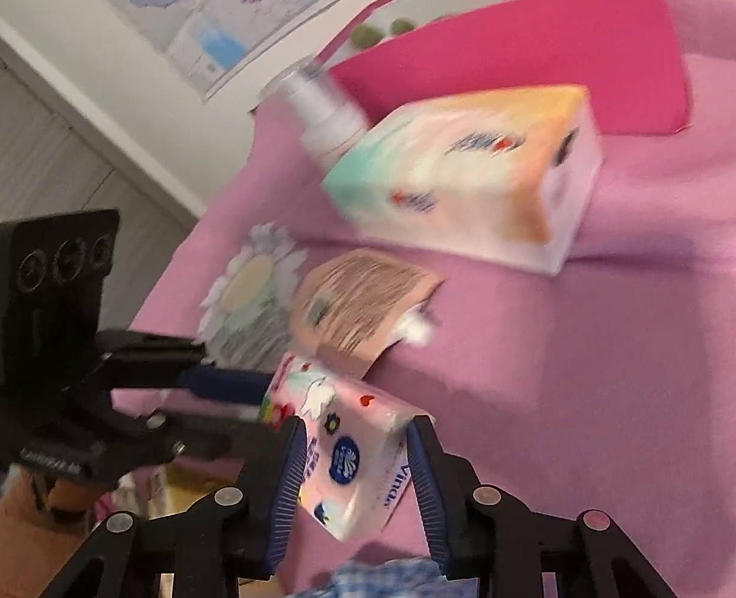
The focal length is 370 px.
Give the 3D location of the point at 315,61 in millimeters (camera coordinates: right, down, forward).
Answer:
(-30, -143, 190)

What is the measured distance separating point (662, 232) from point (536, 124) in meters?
0.07

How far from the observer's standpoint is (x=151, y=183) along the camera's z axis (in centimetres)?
123.7

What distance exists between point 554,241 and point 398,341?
0.08 meters

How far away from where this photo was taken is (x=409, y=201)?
6.19 inches

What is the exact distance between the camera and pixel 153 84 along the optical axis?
28.46 inches

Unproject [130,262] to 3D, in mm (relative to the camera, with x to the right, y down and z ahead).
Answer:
(-910, -159, 1225)

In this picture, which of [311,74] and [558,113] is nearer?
[558,113]

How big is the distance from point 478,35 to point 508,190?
0.11m

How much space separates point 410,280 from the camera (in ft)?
0.59

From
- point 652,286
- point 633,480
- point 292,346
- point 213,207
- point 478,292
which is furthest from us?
point 213,207

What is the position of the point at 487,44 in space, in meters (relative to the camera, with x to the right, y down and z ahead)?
(0.063, -0.135, 0.156)

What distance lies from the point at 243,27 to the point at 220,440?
607 mm

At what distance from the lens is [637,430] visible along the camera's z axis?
0.09 meters

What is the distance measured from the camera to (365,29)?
0.26 metres

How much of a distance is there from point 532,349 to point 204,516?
12.0 centimetres

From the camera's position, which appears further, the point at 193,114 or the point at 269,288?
the point at 193,114

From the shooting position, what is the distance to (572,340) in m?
0.12

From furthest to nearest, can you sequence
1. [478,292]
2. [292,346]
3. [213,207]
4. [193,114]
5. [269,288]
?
1. [193,114]
2. [213,207]
3. [269,288]
4. [292,346]
5. [478,292]

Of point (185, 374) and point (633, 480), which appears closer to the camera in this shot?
point (633, 480)

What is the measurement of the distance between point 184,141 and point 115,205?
1.543 feet

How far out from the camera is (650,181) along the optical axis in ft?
0.44

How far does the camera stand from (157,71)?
66.4cm
